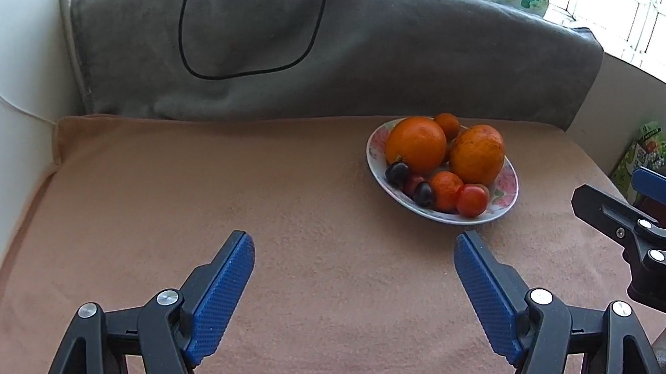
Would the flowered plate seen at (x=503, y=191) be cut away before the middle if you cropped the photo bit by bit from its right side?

yes

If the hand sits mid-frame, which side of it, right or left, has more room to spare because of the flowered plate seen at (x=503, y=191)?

left

